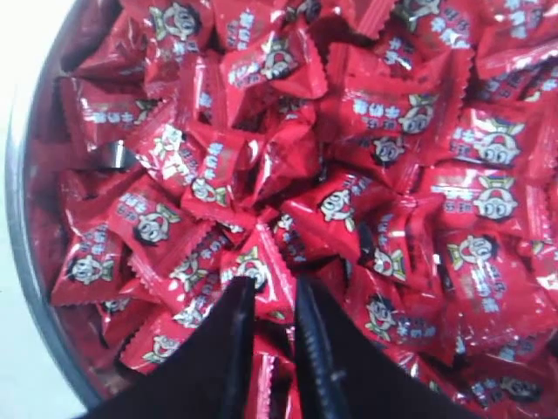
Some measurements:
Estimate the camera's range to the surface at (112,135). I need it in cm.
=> 17.2 centimetres
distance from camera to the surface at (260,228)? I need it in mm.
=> 146 millimetres
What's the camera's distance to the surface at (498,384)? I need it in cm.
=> 14.8 centimetres
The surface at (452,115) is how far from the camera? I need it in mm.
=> 134 millimetres
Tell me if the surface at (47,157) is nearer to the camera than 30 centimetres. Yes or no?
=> yes
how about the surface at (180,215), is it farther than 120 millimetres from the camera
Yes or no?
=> yes
